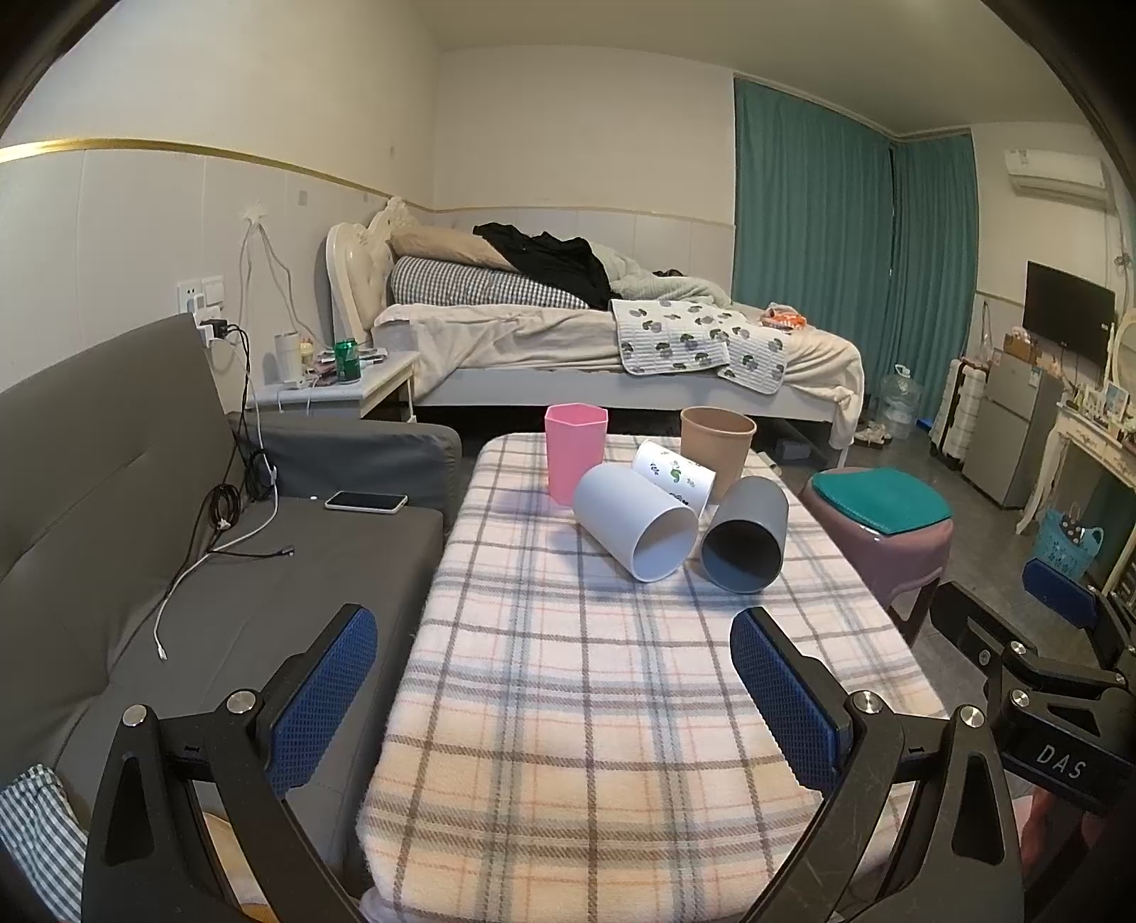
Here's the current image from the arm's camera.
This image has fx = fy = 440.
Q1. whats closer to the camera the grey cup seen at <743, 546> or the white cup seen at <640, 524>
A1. the white cup

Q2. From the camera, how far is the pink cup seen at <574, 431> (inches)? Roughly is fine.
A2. 16in

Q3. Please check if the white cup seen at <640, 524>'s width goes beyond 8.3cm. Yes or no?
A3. no

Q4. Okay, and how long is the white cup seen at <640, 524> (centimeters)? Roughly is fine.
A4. 12cm

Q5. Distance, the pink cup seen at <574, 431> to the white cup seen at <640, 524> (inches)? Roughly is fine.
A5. 5in

